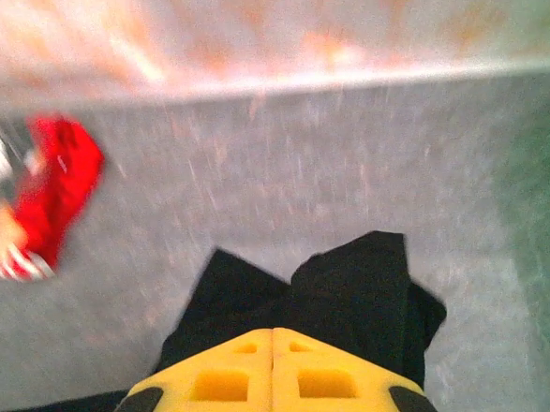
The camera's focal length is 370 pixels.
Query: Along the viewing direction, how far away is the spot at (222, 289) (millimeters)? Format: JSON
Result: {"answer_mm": 385}
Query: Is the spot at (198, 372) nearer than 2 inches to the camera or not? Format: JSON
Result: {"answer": false}
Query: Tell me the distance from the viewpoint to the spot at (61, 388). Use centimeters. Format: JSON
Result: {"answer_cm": 40.4}
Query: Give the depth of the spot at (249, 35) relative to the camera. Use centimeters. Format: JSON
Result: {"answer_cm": 40.3}
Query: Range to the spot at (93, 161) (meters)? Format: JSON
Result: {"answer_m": 0.466}
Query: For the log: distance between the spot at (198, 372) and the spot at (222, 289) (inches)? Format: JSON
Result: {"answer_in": 12.7}
